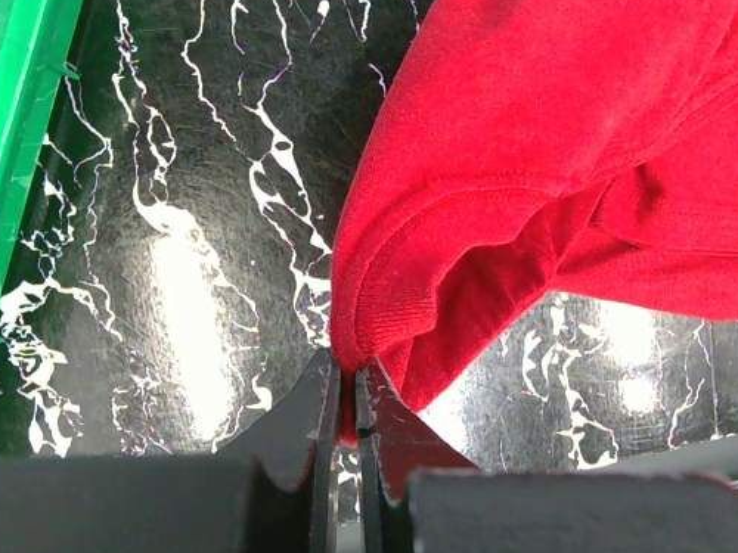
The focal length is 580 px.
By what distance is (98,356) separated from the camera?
27.5 cm

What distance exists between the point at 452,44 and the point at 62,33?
16.8 cm

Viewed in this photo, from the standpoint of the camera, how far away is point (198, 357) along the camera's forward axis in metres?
0.281

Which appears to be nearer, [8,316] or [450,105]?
[450,105]

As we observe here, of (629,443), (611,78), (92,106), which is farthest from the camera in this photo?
(629,443)

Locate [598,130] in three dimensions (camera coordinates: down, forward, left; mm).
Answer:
(-52, 205, -81)

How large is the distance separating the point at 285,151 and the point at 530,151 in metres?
0.128

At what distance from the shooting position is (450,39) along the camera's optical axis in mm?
179

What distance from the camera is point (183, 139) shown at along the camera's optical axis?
0.267 meters

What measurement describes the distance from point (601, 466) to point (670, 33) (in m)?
0.221

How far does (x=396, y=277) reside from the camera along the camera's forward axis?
15.4 centimetres

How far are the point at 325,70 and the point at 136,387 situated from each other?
0.585 feet

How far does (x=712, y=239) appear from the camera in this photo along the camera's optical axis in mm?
281

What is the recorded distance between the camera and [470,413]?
11.92 inches

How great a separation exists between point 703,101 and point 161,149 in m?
0.242

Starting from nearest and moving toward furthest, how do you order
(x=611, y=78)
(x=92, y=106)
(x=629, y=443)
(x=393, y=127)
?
(x=393, y=127)
(x=611, y=78)
(x=92, y=106)
(x=629, y=443)

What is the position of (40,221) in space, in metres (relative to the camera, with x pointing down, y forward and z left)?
(-0.025, 0.263, 0.153)

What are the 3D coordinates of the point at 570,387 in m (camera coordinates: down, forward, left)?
(0.059, 0.308, -0.108)

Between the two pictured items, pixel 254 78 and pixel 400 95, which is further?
pixel 254 78

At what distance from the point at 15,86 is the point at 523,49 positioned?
175 mm

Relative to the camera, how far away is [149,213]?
0.269m

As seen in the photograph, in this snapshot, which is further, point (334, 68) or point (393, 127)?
point (334, 68)

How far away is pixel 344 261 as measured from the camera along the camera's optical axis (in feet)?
0.485
